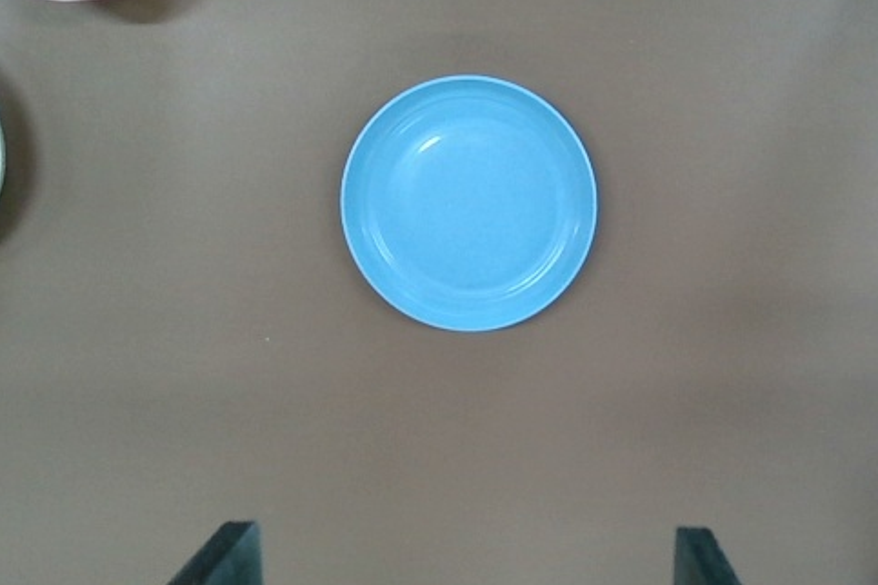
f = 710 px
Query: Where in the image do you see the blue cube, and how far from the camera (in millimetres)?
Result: I'd need a view that shows the blue cube, and this one doesn't.
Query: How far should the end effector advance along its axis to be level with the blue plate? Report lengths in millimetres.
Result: 416 mm
